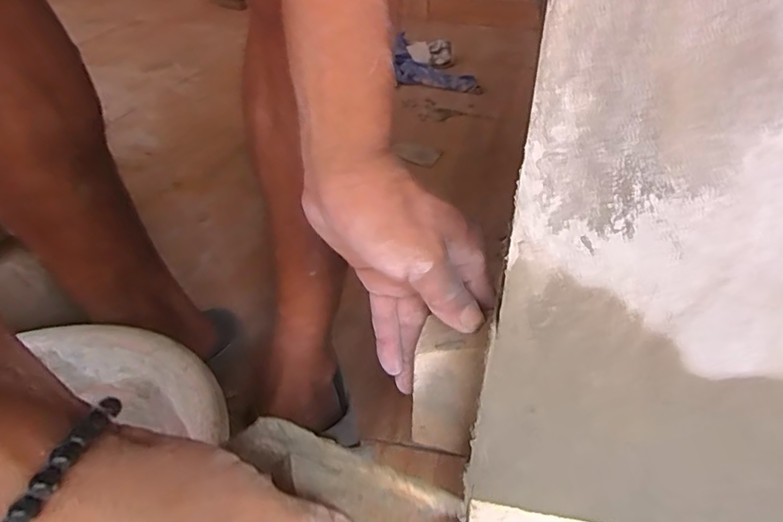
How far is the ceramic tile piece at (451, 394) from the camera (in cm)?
31.0
